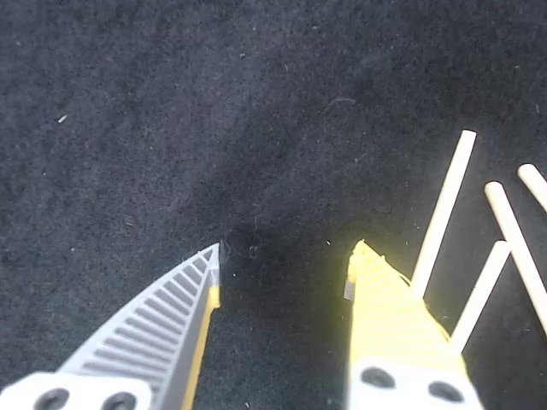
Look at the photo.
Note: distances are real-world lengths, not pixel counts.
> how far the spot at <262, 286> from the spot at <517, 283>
Roughly 99 mm
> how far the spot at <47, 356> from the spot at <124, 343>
Roughly 80 mm
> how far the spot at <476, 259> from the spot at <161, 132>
Roughly 125 mm
